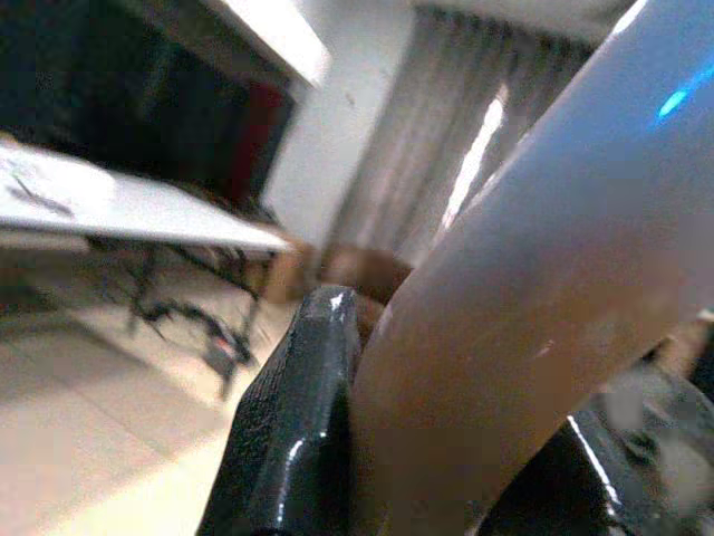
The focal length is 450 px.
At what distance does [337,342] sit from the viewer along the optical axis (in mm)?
69

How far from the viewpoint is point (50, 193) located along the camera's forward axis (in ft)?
3.209

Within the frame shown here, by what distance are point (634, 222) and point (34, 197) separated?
111.4 centimetres

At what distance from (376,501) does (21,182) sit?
1.206m

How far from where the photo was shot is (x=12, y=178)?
3.209ft

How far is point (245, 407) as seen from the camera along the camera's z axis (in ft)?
0.203

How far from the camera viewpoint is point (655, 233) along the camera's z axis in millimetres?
55

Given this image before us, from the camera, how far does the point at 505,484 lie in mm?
60

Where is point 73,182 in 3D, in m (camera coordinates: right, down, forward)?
(-0.691, -0.199, 1.082)

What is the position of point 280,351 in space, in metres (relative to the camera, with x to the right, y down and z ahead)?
(-0.013, 0.014, 0.074)

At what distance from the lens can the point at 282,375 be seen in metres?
0.062

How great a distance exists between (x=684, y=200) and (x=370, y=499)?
0.054m

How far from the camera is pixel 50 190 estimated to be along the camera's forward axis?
1000mm

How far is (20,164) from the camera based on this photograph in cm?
100.5

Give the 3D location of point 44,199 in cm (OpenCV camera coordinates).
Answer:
(-64.7, -13.5, 91.9)

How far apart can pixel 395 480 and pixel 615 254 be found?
4.0 centimetres
